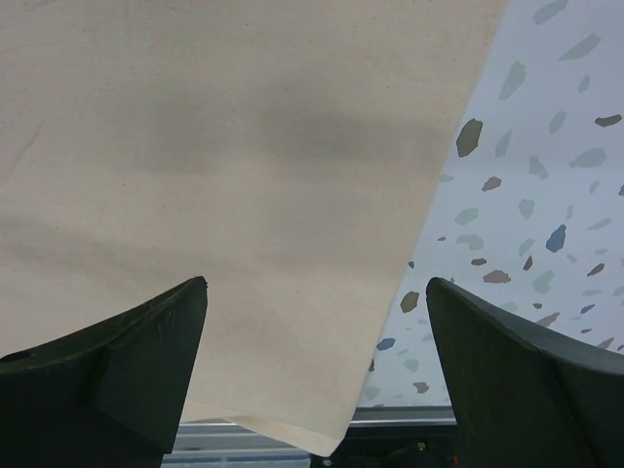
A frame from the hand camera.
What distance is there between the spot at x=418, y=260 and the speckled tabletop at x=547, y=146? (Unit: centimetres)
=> 9.6
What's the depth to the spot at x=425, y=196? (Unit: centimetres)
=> 21.7
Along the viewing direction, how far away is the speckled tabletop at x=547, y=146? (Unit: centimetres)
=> 20.6
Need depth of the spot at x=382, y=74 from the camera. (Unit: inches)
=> 6.9
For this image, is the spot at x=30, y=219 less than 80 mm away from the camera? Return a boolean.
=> False
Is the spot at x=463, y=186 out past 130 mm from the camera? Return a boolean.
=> True
